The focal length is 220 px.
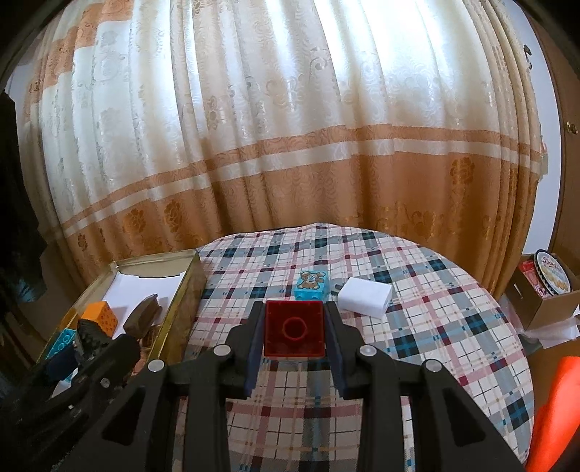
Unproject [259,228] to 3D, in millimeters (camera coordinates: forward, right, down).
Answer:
(514, -77, -49)

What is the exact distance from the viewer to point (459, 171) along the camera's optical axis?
455 mm

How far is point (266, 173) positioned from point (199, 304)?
293 mm

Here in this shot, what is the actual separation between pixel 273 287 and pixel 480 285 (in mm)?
274

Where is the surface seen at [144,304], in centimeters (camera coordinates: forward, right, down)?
(22.4, -18.3, 6.6)

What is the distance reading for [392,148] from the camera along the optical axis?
0.393 m

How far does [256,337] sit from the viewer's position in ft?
0.292

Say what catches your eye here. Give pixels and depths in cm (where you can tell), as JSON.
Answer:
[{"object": "cardboard box", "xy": [547, 294]}, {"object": "bench", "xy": [435, 327], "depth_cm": 17.8}, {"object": "white box", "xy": [365, 297], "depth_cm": 22.0}, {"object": "red block", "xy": [293, 332], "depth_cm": 11.1}]

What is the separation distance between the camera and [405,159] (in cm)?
45.7

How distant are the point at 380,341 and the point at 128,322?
259mm

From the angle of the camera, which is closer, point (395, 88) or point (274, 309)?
point (274, 309)

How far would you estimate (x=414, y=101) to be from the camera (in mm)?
375

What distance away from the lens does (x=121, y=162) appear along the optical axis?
0.483 m

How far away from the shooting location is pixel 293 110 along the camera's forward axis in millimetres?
382

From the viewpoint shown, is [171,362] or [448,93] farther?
[448,93]

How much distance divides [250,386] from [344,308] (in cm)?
18.1

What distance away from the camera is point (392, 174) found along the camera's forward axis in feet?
1.370

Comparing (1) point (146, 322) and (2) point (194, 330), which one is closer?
(1) point (146, 322)
